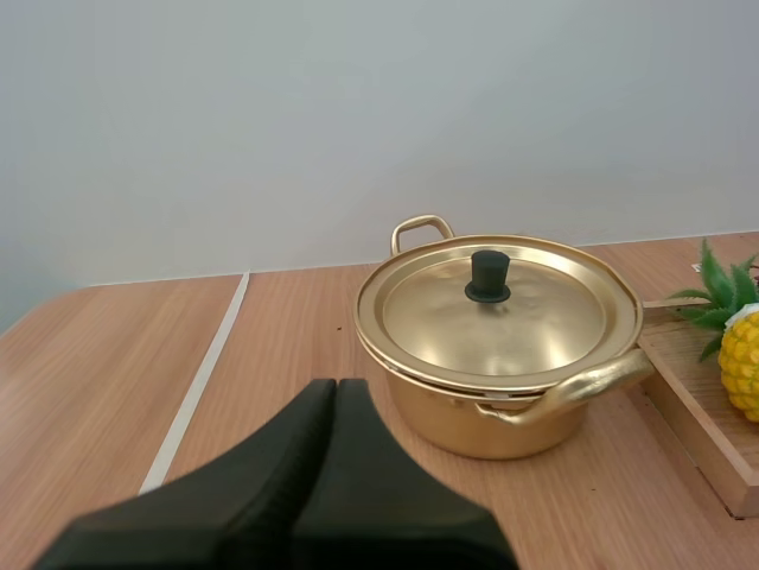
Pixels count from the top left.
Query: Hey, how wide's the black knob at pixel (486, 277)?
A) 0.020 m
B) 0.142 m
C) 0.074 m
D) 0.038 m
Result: A
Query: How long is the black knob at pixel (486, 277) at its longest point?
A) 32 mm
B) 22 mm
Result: A
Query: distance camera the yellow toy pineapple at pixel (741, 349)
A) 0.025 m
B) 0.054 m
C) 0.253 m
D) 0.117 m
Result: C
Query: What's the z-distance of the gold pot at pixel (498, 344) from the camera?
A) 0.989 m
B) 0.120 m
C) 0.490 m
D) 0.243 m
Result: D
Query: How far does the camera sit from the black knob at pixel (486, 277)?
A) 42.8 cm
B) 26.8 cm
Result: B
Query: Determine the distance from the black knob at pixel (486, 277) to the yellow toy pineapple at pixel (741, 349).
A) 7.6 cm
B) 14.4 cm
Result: B
